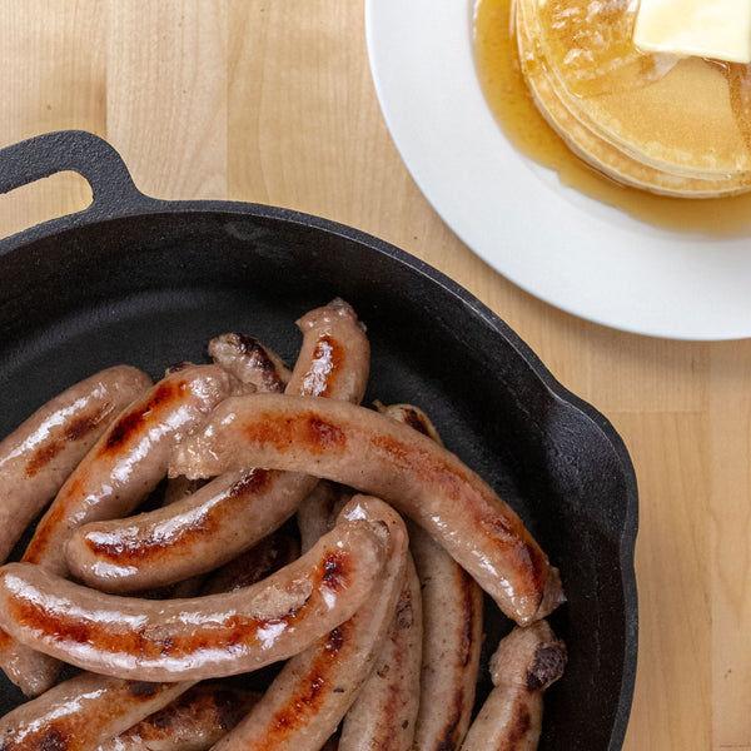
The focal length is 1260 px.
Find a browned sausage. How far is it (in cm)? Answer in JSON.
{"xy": [384, 477], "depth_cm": 36.5}
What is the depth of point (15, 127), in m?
0.435
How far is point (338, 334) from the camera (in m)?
0.392
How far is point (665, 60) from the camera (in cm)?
40.5
